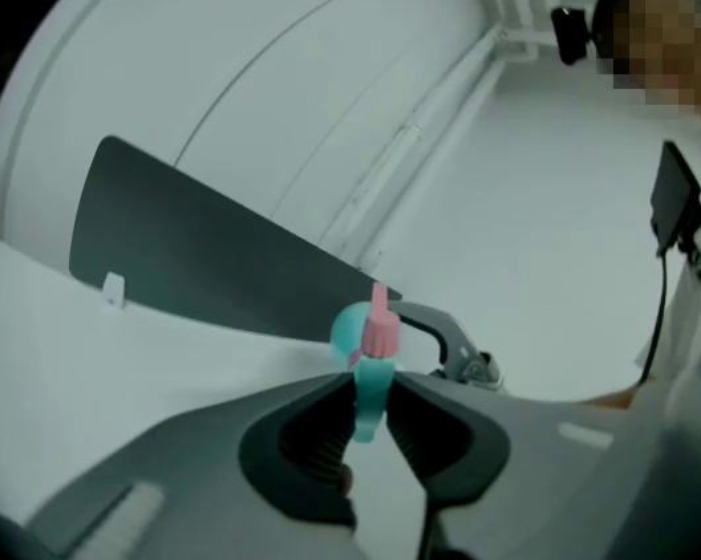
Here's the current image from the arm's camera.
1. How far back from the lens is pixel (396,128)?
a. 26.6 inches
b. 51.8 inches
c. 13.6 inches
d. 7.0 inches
a
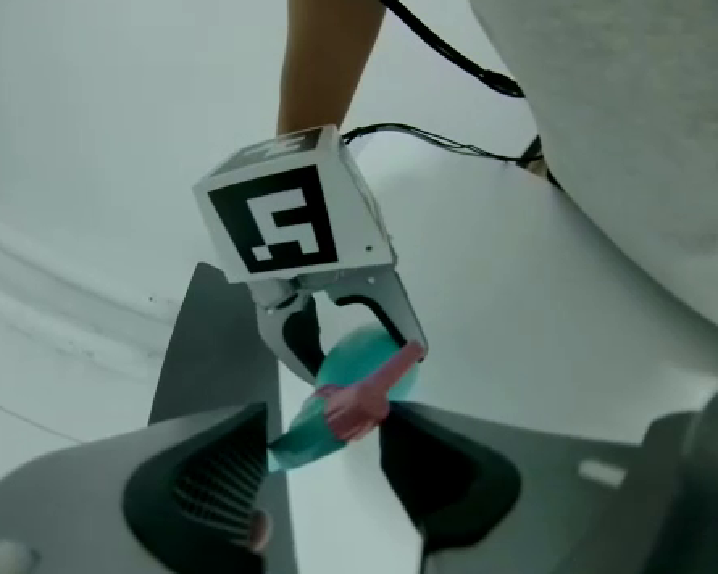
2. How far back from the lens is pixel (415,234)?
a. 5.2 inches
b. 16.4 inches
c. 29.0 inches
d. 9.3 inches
b
